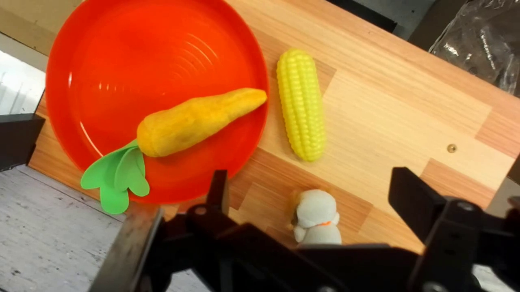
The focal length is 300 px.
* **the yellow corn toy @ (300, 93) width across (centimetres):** 3.2
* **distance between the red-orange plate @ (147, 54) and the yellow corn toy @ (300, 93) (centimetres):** 13.6
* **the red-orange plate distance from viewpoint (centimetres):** 25.6
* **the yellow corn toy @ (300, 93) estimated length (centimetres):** 9.1
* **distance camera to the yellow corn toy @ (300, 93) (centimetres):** 23.4
